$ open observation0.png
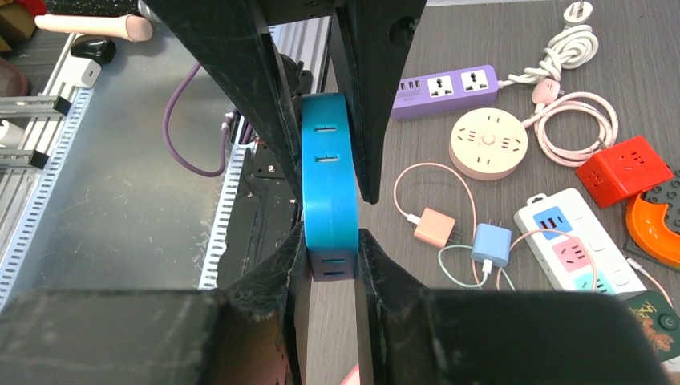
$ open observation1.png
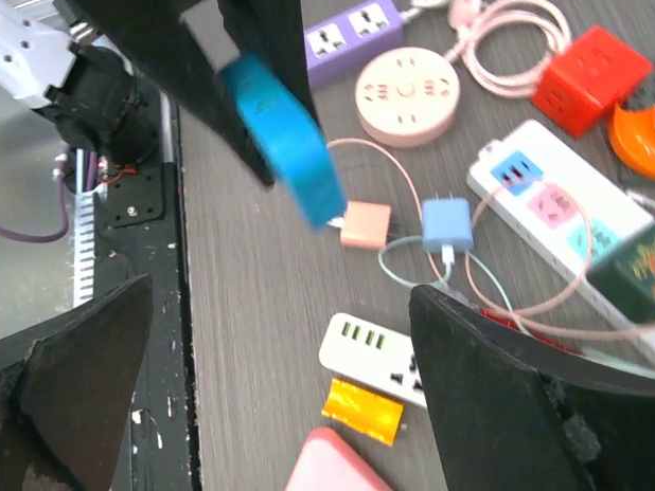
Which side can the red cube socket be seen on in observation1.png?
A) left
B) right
B

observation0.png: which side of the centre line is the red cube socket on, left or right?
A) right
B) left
A

